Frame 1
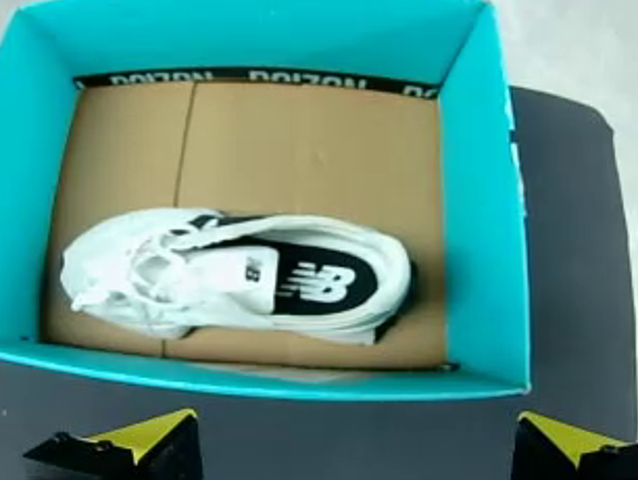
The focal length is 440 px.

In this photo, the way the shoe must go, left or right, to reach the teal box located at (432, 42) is right.
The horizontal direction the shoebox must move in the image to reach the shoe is left.
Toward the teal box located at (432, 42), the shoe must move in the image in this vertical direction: up.
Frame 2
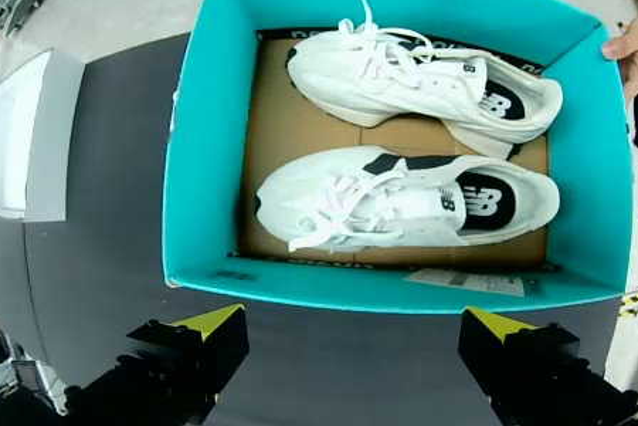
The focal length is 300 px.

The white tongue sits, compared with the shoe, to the right in the photo.
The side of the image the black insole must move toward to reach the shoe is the left.
